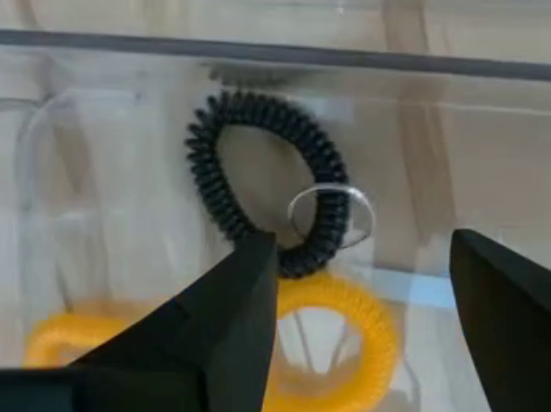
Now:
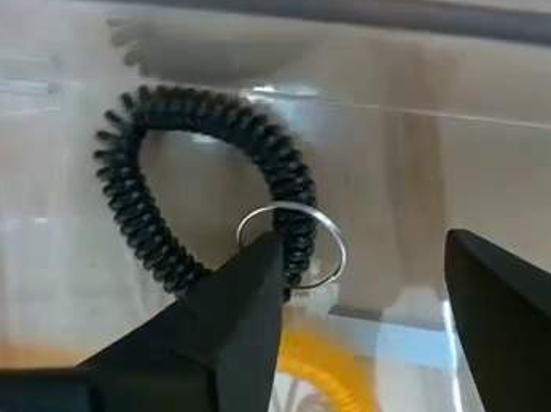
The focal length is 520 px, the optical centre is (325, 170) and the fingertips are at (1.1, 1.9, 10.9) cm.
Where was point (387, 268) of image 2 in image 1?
[406, 226]
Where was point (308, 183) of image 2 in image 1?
[340, 166]
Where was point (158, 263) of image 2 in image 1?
[230, 227]
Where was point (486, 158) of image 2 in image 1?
[482, 138]
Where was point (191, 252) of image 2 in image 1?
[253, 220]
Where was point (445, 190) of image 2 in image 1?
[450, 163]
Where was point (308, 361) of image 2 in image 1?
[345, 306]
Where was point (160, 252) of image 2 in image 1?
[231, 219]
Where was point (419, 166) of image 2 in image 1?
[429, 144]
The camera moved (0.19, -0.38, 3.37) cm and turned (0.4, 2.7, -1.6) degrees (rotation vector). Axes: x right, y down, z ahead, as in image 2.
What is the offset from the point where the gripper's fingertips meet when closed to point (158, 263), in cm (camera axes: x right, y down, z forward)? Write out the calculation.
Same point in image 1: (230, 227)
Lens distortion: small
With the camera's turn undone = (230, 227) rotated by (-0.4, -2.7, 1.6) degrees = (203, 228)
Parallax in x = 203 − 158 = 45 px
Pixels from centre = 203 − 325 = -122 px
Depth = (focal length × move right − pixels from centre × move ahead) ÷ parallax = (520 × 0.19 − (-122) × 3.37) ÷ 45 = (98.8 − (-411.14)) ÷ 45 = 509.94 ÷ 45 = 11.3 cm
Right of the camera = (x − centre x) × depth ÷ focal length = (158 − 325) × 11.3 ÷ 520 = -3.6 cm
Down from the camera = (y − centre y) × depth ÷ focal length = (263 − 170) × 11.3 ÷ 520 = 2.0 cm
From the fingertips = (right, down, depth) − fingertips = (-3.6, 2.0, 11.3) − (1.1, 1.9, 10.9) = (-4.7, 0.1, 0.4) cm
Would the fingertips close on that exact spot? maybe
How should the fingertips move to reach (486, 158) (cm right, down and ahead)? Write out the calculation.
Same point in image 1: (482, 138)
Lens distortion: small
With the camera's turn undone = (482, 138) rotated by (-0.4, -2.7, 1.6) degrees = (456, 146)
Parallax in x = 456 − 486 = -30 px
Pixels from centre = 456 − 325 = 131 px
Depth = (focal length × move right − pixels from centre × move ahead) ÷ parallax = (520 × 0.19 − 131 × 3.37) ÷ (-30) = (98.8 − 441.47) ÷ (-30) = -342.67 ÷ (-30) = 11.4 cm
Right of the camera = (x − centre x) × depth ÷ focal length = (486 − 325) × 11.4 ÷ 520 = 3.5 cm
Down from the camera = (y − centre y) × depth ÷ focal length = (158 − 170) × 11.4 ÷ 520 = -0.3 cm
From the fingertips = (right, down, depth) − fingertips = (3.5, -0.3, 11.4) − (1.1, 1.9, 10.9) = (2.4, -2.2, 0.5) cm
Would the fingertips close on that exact spot? no
